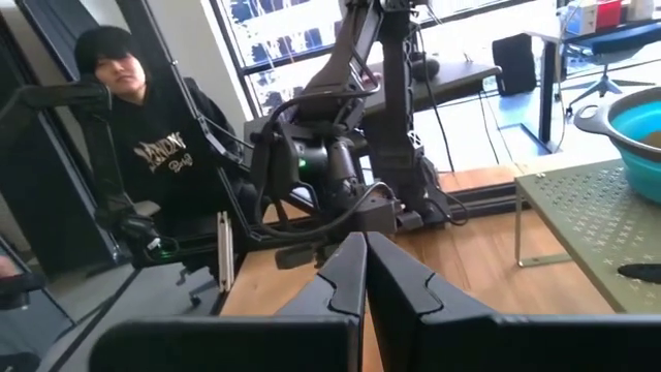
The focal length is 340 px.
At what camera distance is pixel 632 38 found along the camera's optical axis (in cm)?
228.5

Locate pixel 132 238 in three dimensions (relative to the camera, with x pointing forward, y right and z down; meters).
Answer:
(0.721, -0.445, 0.114)

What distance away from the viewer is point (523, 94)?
3264 millimetres

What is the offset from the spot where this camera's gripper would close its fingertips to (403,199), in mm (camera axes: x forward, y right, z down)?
(528, 116, 8)

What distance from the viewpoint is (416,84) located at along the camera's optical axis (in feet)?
3.22

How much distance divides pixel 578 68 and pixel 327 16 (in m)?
2.38

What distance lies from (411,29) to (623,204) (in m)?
0.37

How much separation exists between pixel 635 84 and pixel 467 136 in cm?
140.5

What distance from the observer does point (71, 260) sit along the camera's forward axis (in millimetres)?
2502

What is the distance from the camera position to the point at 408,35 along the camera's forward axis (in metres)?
0.52

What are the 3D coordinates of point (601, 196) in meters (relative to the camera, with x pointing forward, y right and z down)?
(0.367, 0.294, 0.012)

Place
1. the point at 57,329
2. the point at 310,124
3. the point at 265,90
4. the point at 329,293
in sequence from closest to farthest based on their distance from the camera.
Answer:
the point at 329,293 < the point at 310,124 < the point at 57,329 < the point at 265,90

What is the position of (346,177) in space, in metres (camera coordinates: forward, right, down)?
(0.384, 0.011, -0.010)

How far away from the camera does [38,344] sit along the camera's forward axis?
5.539 feet

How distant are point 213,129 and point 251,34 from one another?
3.15 m

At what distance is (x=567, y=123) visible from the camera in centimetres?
259.9

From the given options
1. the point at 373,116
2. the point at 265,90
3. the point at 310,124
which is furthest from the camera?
the point at 265,90

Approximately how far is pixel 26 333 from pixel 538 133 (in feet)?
11.22

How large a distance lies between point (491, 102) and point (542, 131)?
40.77 inches

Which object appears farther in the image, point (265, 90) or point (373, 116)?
point (265, 90)

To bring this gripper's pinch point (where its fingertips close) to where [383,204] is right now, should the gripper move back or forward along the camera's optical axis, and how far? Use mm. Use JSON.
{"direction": "forward", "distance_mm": 247}

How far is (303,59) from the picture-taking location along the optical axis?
348.9 centimetres

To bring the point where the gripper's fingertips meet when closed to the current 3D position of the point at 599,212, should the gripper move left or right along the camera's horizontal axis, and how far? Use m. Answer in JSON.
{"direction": "right", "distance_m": 0.267}

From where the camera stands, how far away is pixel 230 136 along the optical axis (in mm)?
659

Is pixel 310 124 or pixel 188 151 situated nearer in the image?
pixel 310 124

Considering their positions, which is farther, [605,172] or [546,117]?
[546,117]

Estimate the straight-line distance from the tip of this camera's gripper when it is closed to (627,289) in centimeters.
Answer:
28.3
